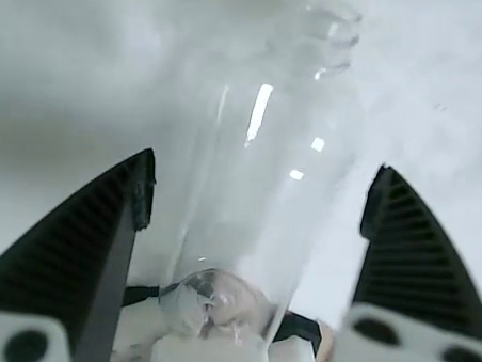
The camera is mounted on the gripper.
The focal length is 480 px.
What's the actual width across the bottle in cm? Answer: 5.0 centimetres
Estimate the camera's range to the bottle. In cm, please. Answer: 16.0 centimetres
